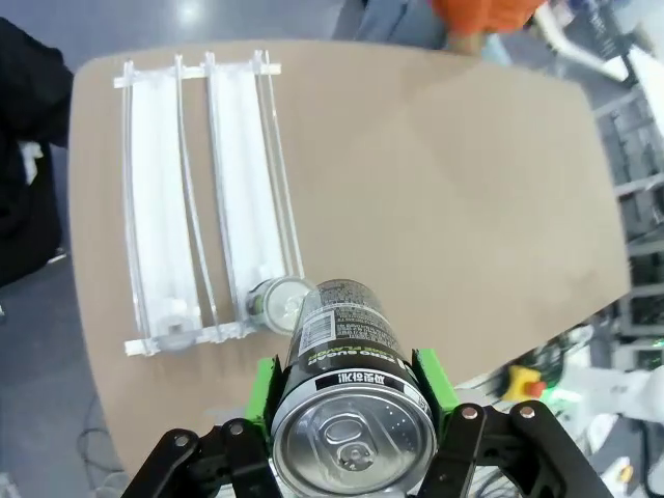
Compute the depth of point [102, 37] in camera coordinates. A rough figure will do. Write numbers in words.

one hundred twenty-one centimetres

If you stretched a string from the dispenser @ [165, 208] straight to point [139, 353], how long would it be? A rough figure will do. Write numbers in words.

eighteen centimetres

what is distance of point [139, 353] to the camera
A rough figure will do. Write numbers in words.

forty-one centimetres

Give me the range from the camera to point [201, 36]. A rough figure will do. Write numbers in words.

one hundred thirty-seven centimetres

